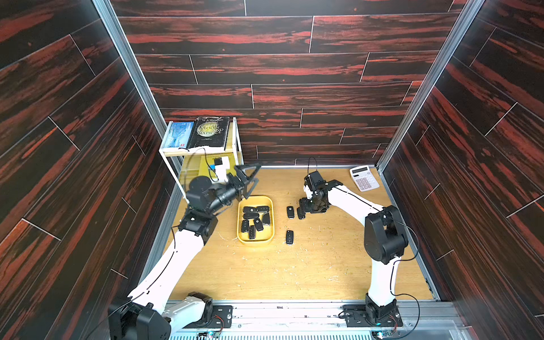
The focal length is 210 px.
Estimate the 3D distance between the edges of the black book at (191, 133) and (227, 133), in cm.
15.3
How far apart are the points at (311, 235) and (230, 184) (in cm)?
51.6
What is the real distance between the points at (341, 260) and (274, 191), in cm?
47.4
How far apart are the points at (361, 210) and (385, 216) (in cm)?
6.6
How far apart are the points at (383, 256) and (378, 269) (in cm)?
7.9
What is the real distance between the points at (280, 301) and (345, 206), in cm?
46.0
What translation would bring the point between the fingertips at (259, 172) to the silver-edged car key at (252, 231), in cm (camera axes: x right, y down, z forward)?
-4.9, 24.5, 28.5
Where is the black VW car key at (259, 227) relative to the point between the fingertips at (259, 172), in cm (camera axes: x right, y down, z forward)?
-1.8, 23.1, 30.5
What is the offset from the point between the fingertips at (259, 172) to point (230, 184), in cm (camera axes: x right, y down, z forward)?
-8.1, 3.8, -5.6
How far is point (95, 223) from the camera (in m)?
0.66
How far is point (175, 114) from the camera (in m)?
0.99
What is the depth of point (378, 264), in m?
0.56
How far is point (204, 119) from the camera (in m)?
0.94
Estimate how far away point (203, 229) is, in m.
0.53
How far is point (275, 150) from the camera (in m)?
1.16
